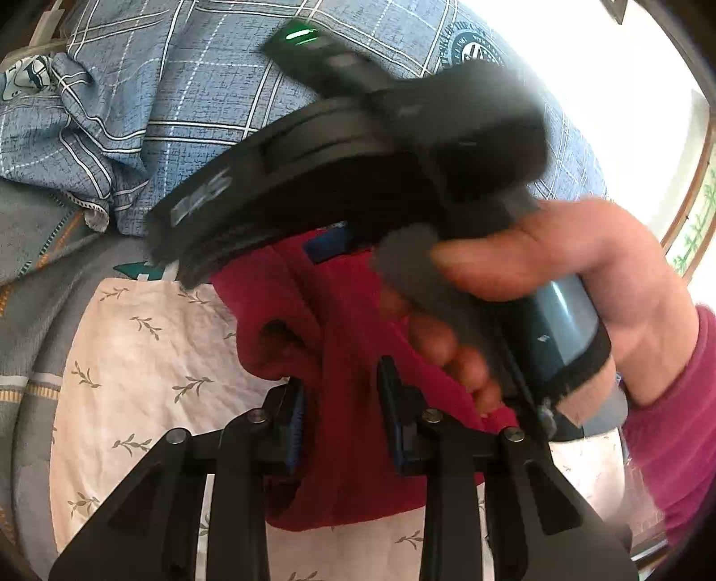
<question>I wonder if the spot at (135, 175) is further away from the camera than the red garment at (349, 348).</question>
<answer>yes</answer>
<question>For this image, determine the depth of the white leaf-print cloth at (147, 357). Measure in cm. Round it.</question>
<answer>13 cm</answer>
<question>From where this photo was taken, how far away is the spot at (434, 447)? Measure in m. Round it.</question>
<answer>0.07 m</answer>
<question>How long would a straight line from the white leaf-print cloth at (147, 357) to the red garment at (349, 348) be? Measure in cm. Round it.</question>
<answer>12 cm</answer>
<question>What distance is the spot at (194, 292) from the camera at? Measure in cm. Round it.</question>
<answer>18 cm</answer>
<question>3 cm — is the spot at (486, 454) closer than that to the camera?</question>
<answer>no</answer>
